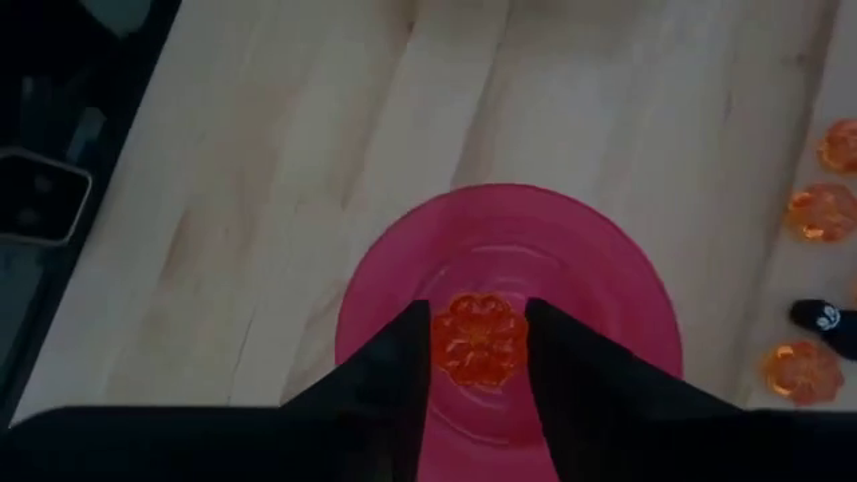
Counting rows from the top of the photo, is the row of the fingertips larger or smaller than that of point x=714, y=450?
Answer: smaller
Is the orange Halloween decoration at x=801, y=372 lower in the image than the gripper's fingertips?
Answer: yes
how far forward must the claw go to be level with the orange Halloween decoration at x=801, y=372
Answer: 43 millimetres
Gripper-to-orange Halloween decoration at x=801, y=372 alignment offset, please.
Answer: 131 millimetres to the right, 49 millimetres down
